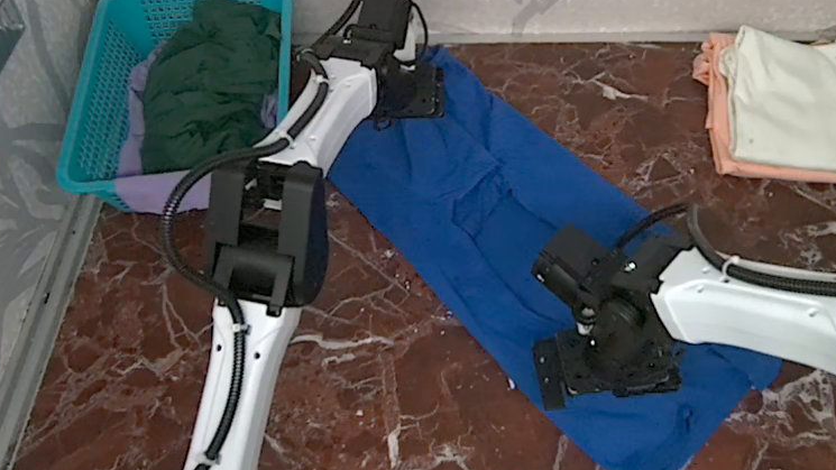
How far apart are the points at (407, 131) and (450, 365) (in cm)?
31.8
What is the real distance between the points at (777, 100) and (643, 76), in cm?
19.2
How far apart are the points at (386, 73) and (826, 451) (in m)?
0.607
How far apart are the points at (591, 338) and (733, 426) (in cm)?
21.8
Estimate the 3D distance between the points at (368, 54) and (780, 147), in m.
0.548
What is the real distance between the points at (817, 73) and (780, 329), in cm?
66.6
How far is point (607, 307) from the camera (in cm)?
66.9
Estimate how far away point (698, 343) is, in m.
0.640
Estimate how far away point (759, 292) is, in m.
0.574
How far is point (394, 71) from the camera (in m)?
0.908
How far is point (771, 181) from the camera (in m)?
1.080
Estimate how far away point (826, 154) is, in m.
1.060
